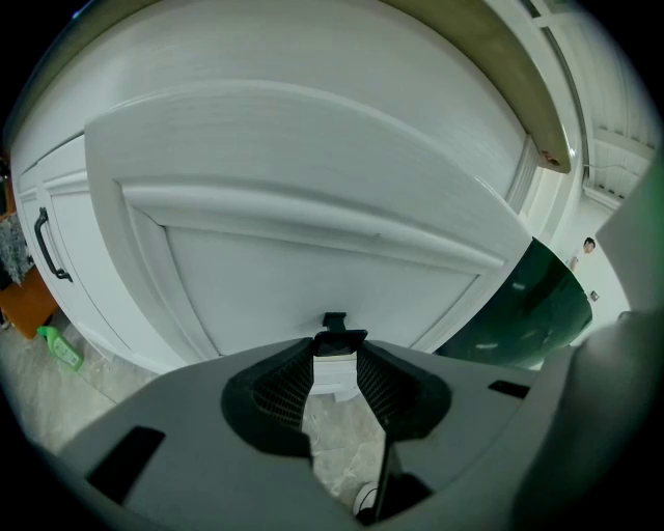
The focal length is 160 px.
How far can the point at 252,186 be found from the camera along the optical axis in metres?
0.056

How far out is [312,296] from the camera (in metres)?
0.105

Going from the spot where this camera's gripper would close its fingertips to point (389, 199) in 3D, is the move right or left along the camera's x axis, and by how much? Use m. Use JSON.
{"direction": "right", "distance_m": 0.019}

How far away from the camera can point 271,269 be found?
91 mm

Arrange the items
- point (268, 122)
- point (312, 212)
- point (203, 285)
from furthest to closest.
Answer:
point (203, 285)
point (312, 212)
point (268, 122)

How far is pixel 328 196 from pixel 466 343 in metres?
0.894

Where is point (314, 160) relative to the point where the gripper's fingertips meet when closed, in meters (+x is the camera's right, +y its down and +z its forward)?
(-0.015, -0.094, -0.055)

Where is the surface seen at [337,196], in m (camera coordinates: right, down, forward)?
(0.002, -0.029, 0.065)

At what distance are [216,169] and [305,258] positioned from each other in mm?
62

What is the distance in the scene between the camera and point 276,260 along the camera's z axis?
8.8 centimetres

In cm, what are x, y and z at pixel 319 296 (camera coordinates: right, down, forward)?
(-1.0, 2.3, 10.6)

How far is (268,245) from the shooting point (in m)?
0.081

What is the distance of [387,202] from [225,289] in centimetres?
11.5

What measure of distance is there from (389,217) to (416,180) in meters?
0.022

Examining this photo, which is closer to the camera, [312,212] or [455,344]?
[312,212]

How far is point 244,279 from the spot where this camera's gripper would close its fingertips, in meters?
0.080

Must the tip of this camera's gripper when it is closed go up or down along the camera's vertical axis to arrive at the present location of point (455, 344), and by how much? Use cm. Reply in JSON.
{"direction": "down", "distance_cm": 33.2}

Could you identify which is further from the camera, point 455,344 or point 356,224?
point 455,344

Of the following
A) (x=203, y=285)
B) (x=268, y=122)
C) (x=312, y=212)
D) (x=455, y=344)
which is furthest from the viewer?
(x=455, y=344)

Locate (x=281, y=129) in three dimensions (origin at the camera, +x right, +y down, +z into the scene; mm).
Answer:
(-19, -49, 45)

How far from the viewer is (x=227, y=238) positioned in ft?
0.241

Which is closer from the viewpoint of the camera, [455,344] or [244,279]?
[244,279]

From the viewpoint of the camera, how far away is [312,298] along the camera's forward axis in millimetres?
106

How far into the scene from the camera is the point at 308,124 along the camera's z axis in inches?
1.81

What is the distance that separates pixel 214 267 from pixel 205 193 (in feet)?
0.163

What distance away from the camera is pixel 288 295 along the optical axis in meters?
0.103
